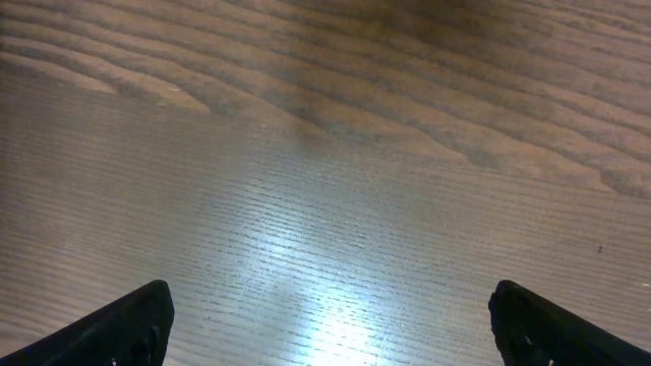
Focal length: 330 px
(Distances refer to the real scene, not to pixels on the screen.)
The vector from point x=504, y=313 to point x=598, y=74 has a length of 18cm.
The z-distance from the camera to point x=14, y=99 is 21cm.
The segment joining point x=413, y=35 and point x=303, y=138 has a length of 9cm.
